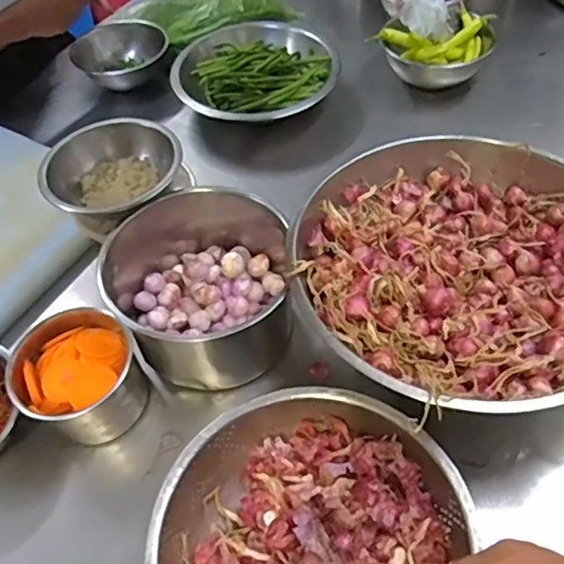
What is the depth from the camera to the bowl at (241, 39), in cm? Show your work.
Edge pixels: (169, 71), (340, 71)
True span across the line of sight ~ 26.8 cm
Apparent span = 340 - 169 = 171 px
Focal length ~ 590 px
Distance = focal length * true span / apparent span = 590 * 26.8 / 171 = 92.5 cm
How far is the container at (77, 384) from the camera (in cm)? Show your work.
Edge pixels: (5, 381), (148, 381)
True span across the line of sight ~ 14.8 cm
Apparent span = 148 - 5 = 143 px
Distance = focal length * true span / apparent span = 590 * 14.8 / 143 = 61.1 cm
